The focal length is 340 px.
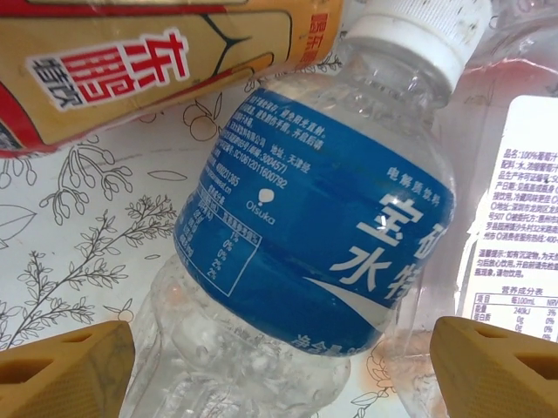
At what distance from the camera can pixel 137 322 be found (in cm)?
13.8

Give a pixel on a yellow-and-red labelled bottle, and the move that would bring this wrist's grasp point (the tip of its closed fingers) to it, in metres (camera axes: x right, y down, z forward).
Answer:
(131, 61), offset (-0.031, -0.064, -0.026)

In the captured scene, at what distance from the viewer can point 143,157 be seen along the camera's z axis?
0.124m

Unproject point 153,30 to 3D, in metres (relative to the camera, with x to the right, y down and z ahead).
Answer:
(-0.024, -0.035, 0.067)

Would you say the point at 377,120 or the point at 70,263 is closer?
the point at 377,120

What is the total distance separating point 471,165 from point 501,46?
59 millimetres

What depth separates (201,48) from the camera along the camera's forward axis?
2.90 inches

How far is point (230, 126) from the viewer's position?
8.3cm

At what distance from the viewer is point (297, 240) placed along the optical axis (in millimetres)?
69

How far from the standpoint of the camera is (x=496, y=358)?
0.068 meters

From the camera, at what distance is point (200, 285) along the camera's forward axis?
7.9 cm

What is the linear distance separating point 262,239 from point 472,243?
6.3 cm

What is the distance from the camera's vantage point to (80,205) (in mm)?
126

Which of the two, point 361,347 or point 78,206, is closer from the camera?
point 361,347

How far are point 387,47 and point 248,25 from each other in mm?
33

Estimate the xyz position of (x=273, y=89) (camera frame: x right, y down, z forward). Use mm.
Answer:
(0, -27, 78)

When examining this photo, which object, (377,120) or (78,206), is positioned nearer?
(377,120)
